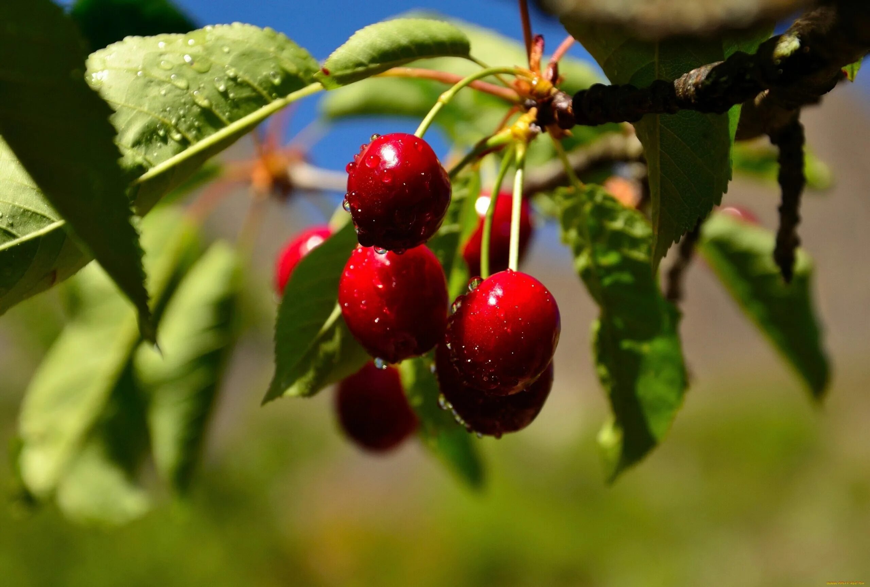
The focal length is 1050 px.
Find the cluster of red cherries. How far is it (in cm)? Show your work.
Pixel: (418, 303)
Edges: (363, 146), (496, 436)
Span in the image = sqrt((496 - 363)^2 + (436 - 146)^2) = 319 px
Real span: about 5.5 cm
Depth = focal length * real span / span in the image = 1050 * 5.5 / 319 = 18.1 cm
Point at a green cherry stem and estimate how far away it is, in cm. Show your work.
Pixel: (492, 213)
Edges: (480, 276), (508, 149)
Span in the image = sqrt((508 - 480)^2 + (276 - 149)^2) = 130 px
Real span: about 2.4 cm
Depth = focal length * real span / span in the image = 1050 * 2.4 / 130 = 19.4 cm
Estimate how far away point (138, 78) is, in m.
0.185
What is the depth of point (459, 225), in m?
0.222
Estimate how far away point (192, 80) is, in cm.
18.8
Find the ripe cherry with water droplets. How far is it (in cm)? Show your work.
Pixel: (503, 333)
Edges: (472, 387), (534, 278)
Span in the image = sqrt((534 - 472)^2 + (387 - 278)^2) = 125 px
Real span: about 2.1 cm
Depth = focal length * real span / span in the image = 1050 * 2.1 / 125 = 17.6 cm
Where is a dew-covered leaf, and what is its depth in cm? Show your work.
Pixel: (625, 324)
Edges: (598, 188), (648, 451)
Span in the image = sqrt((648 - 598)^2 + (451 - 188)^2) = 268 px
Real span: about 5.5 cm
Depth = focal length * real span / span in the image = 1050 * 5.5 / 268 = 21.5 cm
